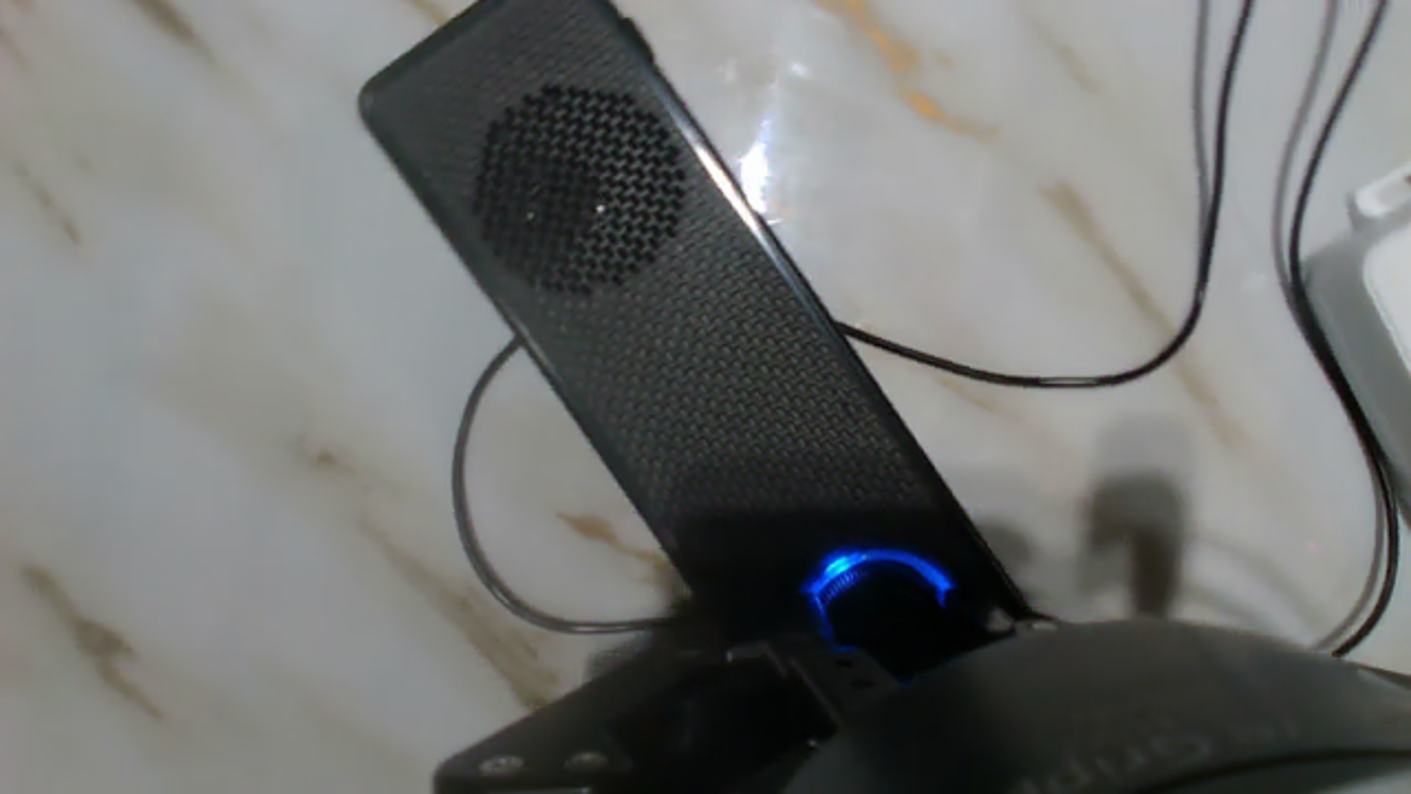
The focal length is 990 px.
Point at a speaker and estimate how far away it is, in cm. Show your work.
Position in the image: (536, 131)
Opposite edges: (581, 425), (800, 275)
Size in the image = √((800 - 581)² + (425 - 275)²) = 265 px
Physical size ≈ 6.8 cm
Distance = focal length · physical size / size in the image = 990 · 6.8 / 265 = 25.4 cm
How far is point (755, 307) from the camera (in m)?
0.252
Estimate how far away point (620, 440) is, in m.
0.255
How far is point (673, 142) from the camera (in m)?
0.251
